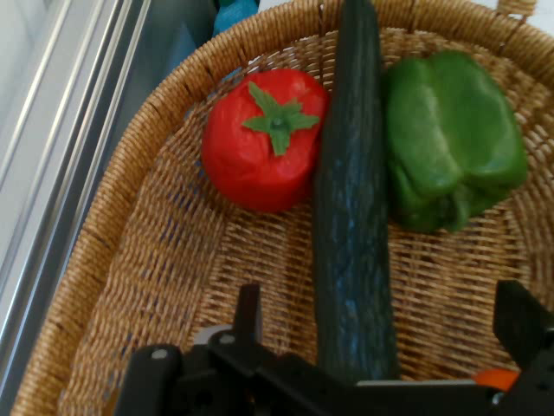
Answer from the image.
is the point at (405,264) more distant from the lens than the point at (59,103)
Answer in JSON.
=> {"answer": false}
Estimate the camera's range to the green pepper. [centimeters] A rough figure will do. Answer in JSON.
=> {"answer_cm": 24}
What's the camera depth reading for the point at (357,322)? [centimeters] A rough figure will do. Answer in JSON.
=> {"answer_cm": 22}
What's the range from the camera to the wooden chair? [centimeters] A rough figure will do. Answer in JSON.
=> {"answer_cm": null}
Where in the image do you see the long dark cucumber, and how far from the camera (in centimeters)? Answer in JSON.
=> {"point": [351, 225], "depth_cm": 23}
Do you have the red tomato in sight? Answer in JSON.
=> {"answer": true}
